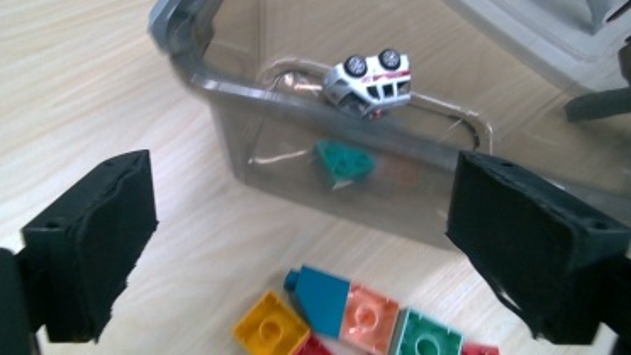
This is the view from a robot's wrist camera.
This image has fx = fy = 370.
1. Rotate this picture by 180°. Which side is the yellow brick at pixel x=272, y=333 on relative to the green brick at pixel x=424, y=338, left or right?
Right
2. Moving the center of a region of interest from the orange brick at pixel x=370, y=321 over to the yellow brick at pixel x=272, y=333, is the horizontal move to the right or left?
Left
